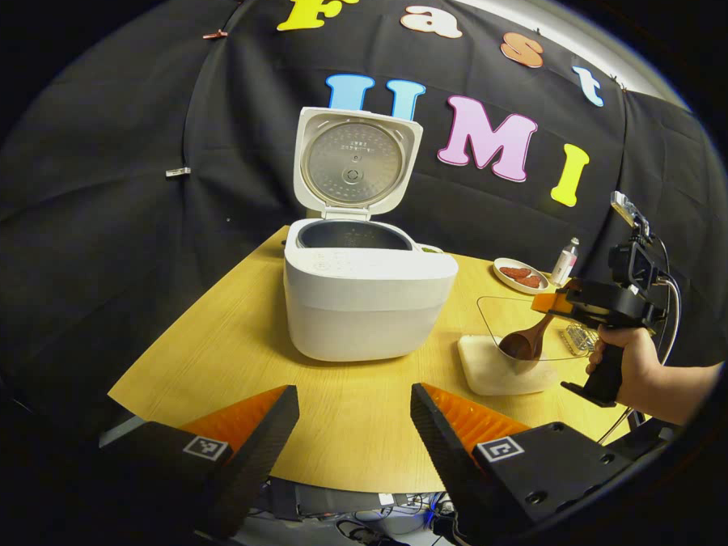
pixel x=544, y=206 camera range = 82.6cm
deeper of pixel x=446, y=321 and pixel x=474, y=239 = pixel x=474, y=239
pixel x=378, y=162 depth from viewpoint = 49.4cm
3D dist pixel x=455, y=369 to pixel x=378, y=162 = 47.8cm
pixel x=455, y=369 distance to camera = 40.3cm
